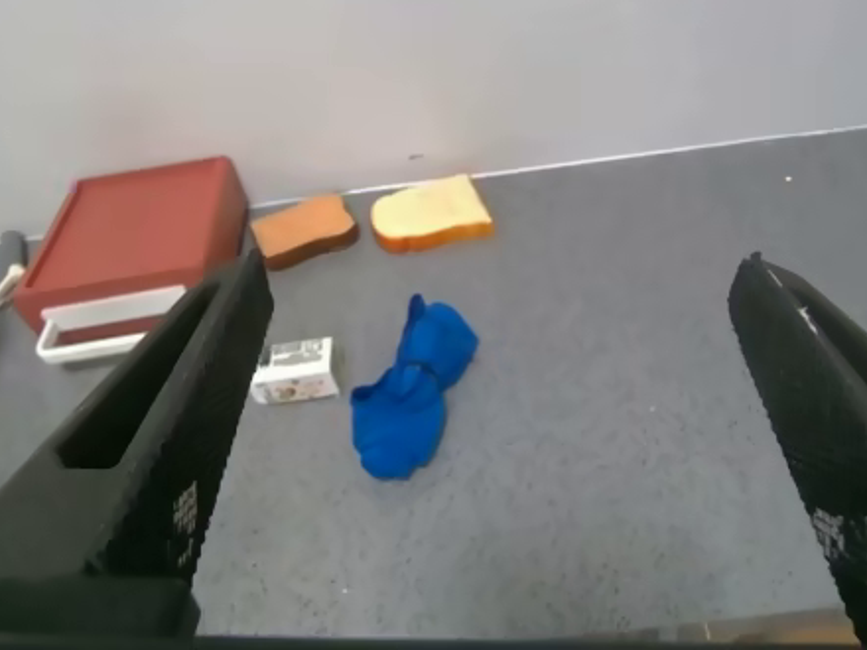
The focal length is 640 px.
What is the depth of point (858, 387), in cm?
8.4
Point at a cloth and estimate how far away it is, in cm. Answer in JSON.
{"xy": [410, 387], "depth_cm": 52.6}
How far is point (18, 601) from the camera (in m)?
0.057
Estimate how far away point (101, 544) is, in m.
0.063
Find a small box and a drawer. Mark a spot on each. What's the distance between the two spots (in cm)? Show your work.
Small box: pixel (292, 371), depth ≈ 57.0 cm
Drawer: pixel (140, 237), depth ≈ 68.7 cm
Gap across the image ≈ 23.4 cm
Depth gap = 68.7 - 57.0 = 11.7 cm
Distance = √(gap across the image² + depth gap²) = √(23.4² + 11.7²) = 26.2 cm
